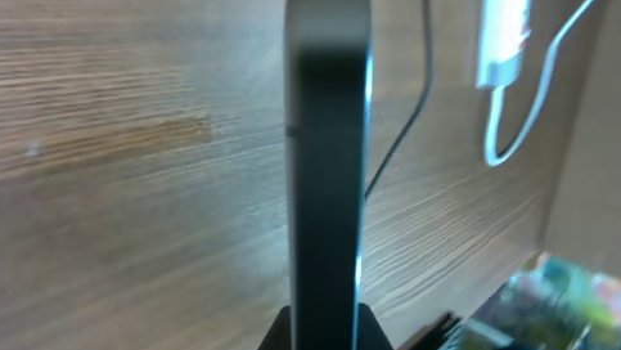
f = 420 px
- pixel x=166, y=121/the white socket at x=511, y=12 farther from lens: white socket at x=511, y=12
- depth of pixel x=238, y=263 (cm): 28.8
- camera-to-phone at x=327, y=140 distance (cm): 4.8
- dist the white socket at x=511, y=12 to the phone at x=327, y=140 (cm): 43.7
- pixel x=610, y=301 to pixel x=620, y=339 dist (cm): 21.4
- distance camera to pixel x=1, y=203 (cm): 18.3
